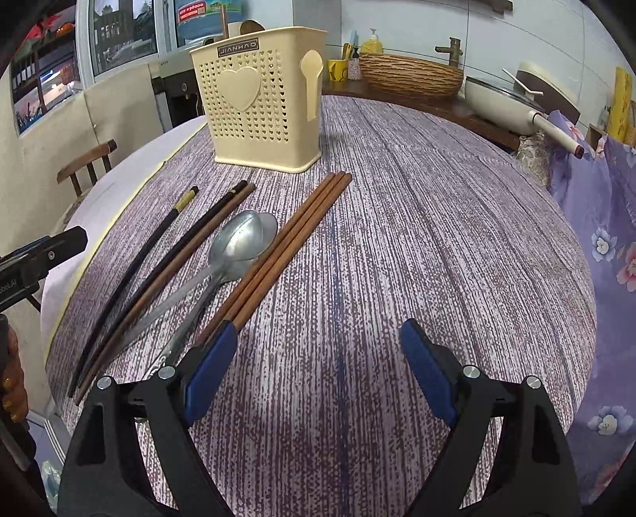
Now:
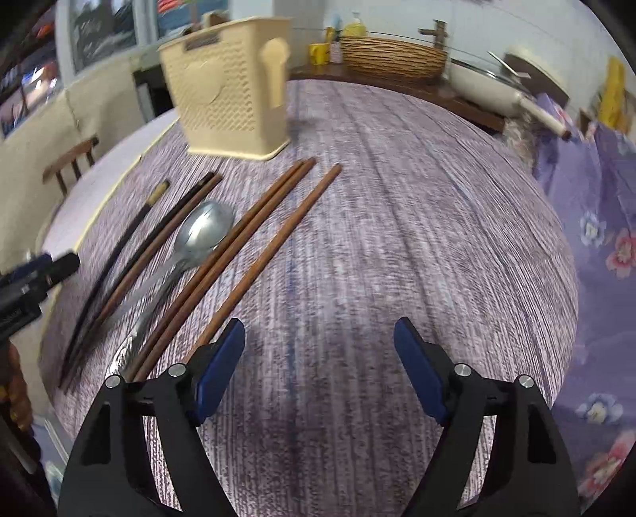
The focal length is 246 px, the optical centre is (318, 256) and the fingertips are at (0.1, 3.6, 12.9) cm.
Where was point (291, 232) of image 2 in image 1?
[334, 246]
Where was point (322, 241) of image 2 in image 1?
[365, 255]
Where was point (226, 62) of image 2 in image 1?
[262, 70]
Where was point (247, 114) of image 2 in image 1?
[282, 125]
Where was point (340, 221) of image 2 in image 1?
[380, 237]
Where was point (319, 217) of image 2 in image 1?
[360, 232]
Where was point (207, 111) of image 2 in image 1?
[239, 119]
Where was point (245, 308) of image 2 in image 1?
[290, 321]
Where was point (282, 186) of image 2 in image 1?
[316, 198]
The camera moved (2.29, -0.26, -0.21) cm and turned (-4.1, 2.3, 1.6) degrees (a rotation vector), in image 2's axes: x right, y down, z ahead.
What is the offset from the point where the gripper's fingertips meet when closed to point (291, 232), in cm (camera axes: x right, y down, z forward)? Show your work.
In image 1: (334, 246)
Lens distortion: small
Corrected for the turn = (334, 246) rotated by (4.1, -2.3, -1.6) degrees = (324, 228)
Parallax in x = 324 - 291 = 33 px
Pixels from centre = 324 - 318 = 6 px
Depth = (focal length * move right - pixels from centre * move ahead) / parallax = (246 * 2.29 - 6 * (-0.21)) / 33 = (563.34 - (-1.26)) / 33 = 564.6 / 33 = 17.1 cm
Right of the camera = (x - centre x) * depth / focal length = (291 - 318) * 17.1 / 246 = -1.9 cm
Down from the camera = (y - centre y) * depth / focal length = (232 - 256) * 17.1 / 246 = -1.7 cm
Offset = (right, down, depth) - fingertips = (-1.9, -1.7, 17.1) - (0.1, 3.6, 12.9) = (-2.0, -5.3, 4.2) cm
Would the fingertips close on that exact spot? no
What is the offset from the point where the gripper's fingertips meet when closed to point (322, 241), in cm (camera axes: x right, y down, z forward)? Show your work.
In image 1: (365, 255)
Lens distortion: small
Corrected for the turn = (365, 255) rotated by (4.1, -2.3, -1.6) degrees = (355, 236)
Parallax in x = 355 - 322 = 33 px
Pixels from centre = 355 - 318 = 37 px
Depth = (focal length * move right - pixels from centre * move ahead) / parallax = (246 * 2.29 - 37 * (-0.21)) / 33 = (563.34 - (-7.77)) / 33 = 571.11 / 33 = 17.3 cm
Right of the camera = (x - centre x) * depth / focal length = (322 - 318) * 17.3 / 246 = 0.3 cm
Down from the camera = (y - centre y) * depth / focal length = (241 - 256) * 17.3 / 246 = -1.1 cm
Offset = (right, down, depth) - fingertips = (0.3, -1.1, 17.3) - (0.1, 3.6, 12.9) = (0.2, -4.7, 4.4) cm
Would the fingertips close on that exact spot? no
